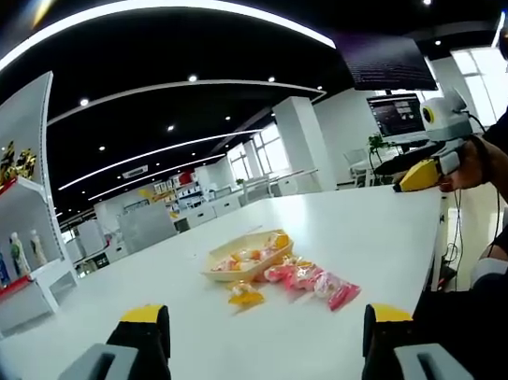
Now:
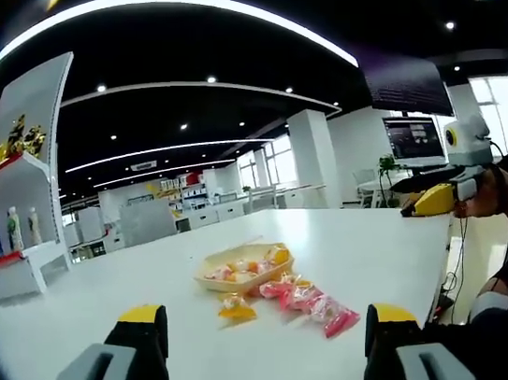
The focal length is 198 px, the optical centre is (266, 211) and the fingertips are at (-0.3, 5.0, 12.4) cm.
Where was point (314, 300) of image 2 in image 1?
[315, 278]
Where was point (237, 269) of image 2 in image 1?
[240, 258]
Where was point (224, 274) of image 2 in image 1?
[229, 264]
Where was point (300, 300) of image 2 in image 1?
[303, 279]
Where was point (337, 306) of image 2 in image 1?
[338, 281]
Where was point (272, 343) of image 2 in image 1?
[282, 321]
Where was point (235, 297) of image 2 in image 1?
[242, 284]
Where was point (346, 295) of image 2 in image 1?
[346, 271]
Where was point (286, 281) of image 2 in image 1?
[288, 263]
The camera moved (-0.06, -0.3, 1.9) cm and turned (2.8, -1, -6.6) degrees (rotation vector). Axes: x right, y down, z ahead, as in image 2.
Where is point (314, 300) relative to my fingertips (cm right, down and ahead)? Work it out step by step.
In image 1: (315, 278)
Lens distortion: small
Without the rotation = (315, 278) rotated by (-2.8, 1, 6.6) degrees = (311, 295)
Shift in y = 295 - 300 = -5 px, too small to triangulate
Depth by eye ≈ 22.5 cm
Right of the camera ≈ 5.9 cm
Down from the camera ≈ 11.1 cm
Offset = (right, down, depth) - fingertips = (5.9, 11.1, 22.5) - (-0.3, 5.0, 12.4) = (6.2, 6.1, 10.1) cm
Between the fingers? no
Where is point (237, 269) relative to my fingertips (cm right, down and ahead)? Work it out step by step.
In image 1: (240, 258)
Lens distortion: small
Without the rotation = (240, 258) rotated by (-2.8, 1, 6.6) degrees = (237, 265)
Shift in y = 265 - 269 = -4 px, too small to triangulate
Depth by eye ≈ 37.6 cm
Right of the camera ≈ -5.8 cm
Down from the camera ≈ 11.3 cm
Offset = (right, down, depth) - fingertips = (-5.8, 11.3, 37.6) - (-0.3, 5.0, 12.4) = (-5.5, 6.3, 25.2) cm
Between the fingers? no
